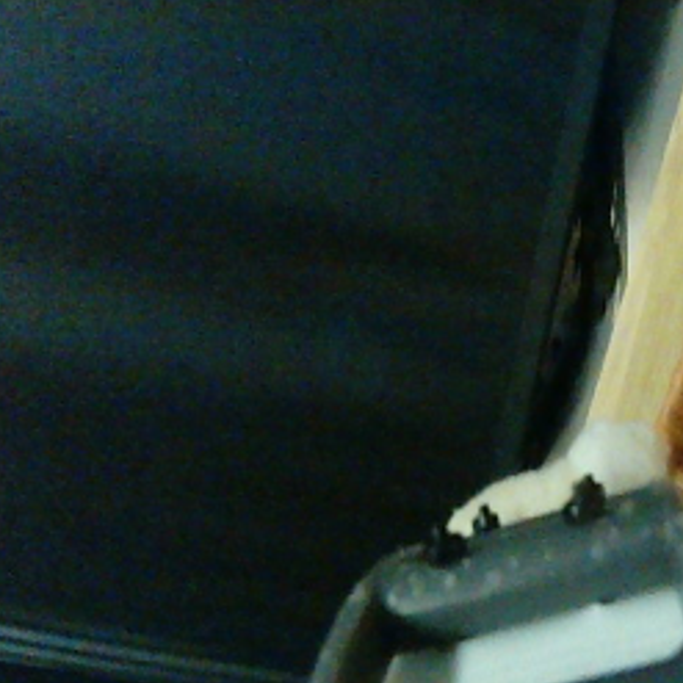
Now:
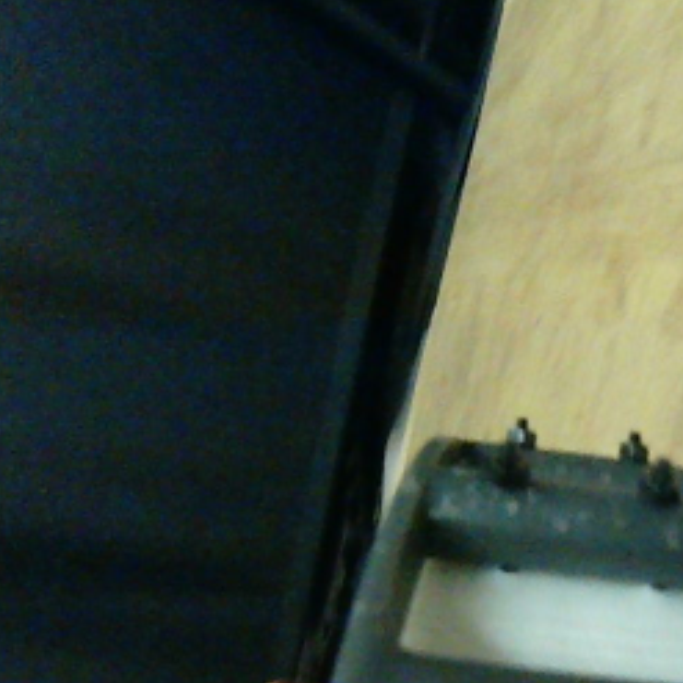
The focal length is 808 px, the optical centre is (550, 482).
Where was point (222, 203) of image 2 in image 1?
out of view
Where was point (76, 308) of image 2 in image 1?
out of view
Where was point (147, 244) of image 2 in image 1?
out of view
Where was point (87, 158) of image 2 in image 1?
out of view
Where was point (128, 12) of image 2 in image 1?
out of view
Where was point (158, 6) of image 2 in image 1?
out of view
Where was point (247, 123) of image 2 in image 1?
out of view
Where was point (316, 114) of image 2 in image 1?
out of view
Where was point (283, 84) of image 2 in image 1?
out of view
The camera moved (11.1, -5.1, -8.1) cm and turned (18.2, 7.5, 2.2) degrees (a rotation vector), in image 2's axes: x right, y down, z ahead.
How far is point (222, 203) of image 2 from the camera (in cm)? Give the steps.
Same point in image 1: out of view, so can't triangulate
Depth by eye ≈ 52.1 cm
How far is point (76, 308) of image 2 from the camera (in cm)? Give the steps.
Same point in image 1: out of view, so can't triangulate
Depth by eye ≈ 50.1 cm
